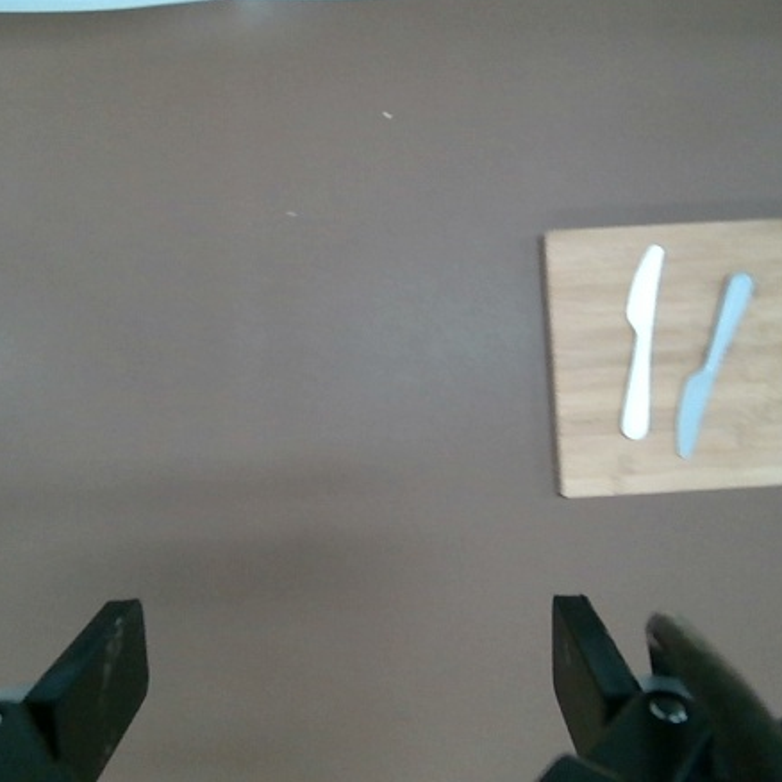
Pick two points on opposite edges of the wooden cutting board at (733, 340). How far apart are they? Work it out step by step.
Physical size ≈ 23.8 cm
Opposite edges: (726, 222), (742, 486)
Size in the image = √((742 − 726)² + (486 − 222)²) = 264 px
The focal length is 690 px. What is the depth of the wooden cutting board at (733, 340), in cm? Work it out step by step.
Depth = focal length × physical size / size in the image = 690 × 23.8 / 264 = 62.2 cm
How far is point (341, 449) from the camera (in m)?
0.620
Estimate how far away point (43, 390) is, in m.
0.618
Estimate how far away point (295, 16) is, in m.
0.637
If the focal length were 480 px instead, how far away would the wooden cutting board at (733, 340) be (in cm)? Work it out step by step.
Depth = focal length × physical size / size in the image = 480 × 23.8 / 264 = 43.3 cm
